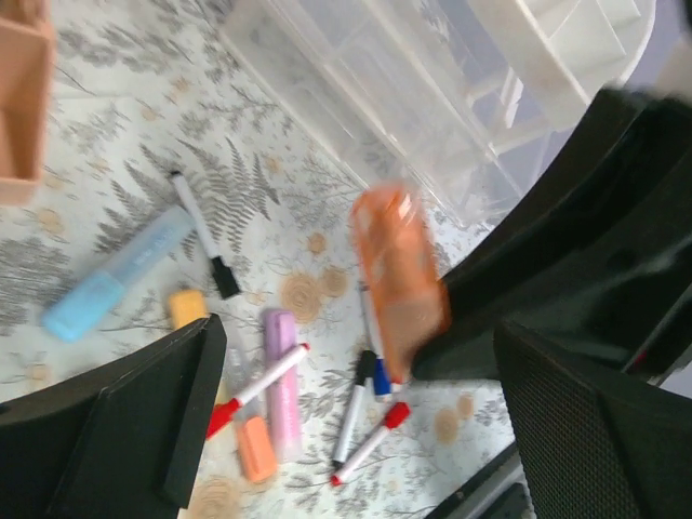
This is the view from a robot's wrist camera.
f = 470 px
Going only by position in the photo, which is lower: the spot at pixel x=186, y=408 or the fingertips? the spot at pixel x=186, y=408
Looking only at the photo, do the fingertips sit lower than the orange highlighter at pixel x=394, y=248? yes
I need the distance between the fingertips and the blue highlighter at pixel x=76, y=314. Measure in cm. 21.1 cm
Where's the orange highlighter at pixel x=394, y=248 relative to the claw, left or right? right
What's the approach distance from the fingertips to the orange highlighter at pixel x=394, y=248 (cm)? 1.0 cm
